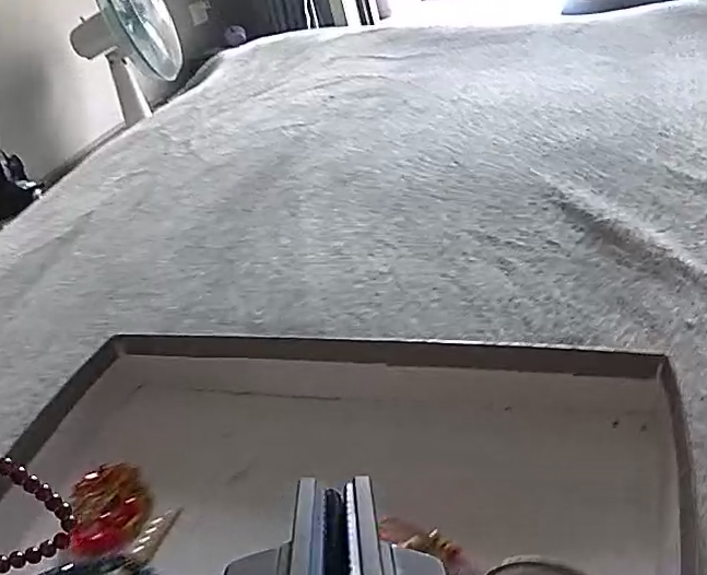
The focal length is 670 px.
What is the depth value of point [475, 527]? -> From where the picture was taken, point [475, 527] is about 0.258 metres away.
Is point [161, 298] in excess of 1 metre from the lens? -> no
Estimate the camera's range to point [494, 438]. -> The distance between the lens and point [494, 438] is 0.295 metres.
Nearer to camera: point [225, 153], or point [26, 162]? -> When point [225, 153] and point [26, 162] are compared by distance to the camera, the closer is point [225, 153].
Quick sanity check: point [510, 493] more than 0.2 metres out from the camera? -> yes
